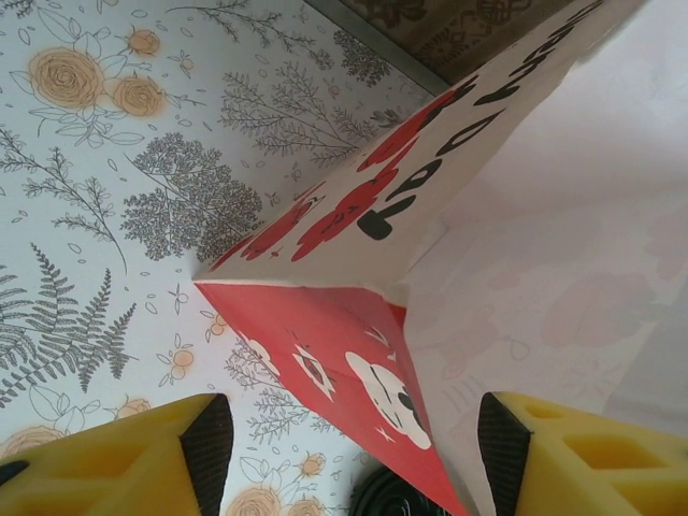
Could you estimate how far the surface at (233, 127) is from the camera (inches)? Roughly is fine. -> The surface at (233, 127) sits about 12 inches away.
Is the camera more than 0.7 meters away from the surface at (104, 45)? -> No
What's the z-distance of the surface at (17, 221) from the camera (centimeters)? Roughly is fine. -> Estimated at 25 centimeters.
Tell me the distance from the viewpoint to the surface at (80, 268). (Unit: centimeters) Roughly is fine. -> Its depth is about 27 centimeters.
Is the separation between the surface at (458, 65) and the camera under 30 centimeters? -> No
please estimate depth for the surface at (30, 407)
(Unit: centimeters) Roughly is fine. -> 25 centimeters from the camera.
